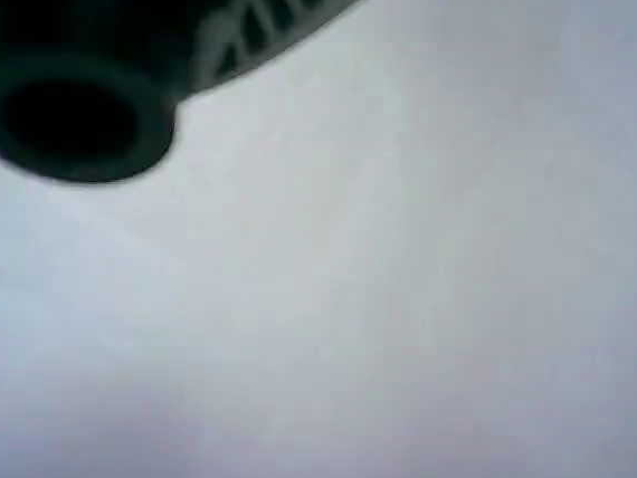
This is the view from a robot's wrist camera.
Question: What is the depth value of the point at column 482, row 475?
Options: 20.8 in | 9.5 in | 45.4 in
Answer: 9.5 in

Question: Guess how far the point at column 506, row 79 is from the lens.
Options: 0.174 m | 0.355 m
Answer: 0.174 m

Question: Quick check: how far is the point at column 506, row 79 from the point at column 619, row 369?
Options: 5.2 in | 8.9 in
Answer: 5.2 in

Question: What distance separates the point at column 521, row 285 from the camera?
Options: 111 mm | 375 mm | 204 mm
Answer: 204 mm

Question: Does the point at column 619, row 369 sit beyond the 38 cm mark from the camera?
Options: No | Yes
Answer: No

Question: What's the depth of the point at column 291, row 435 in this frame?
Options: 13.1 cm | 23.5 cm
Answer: 23.5 cm

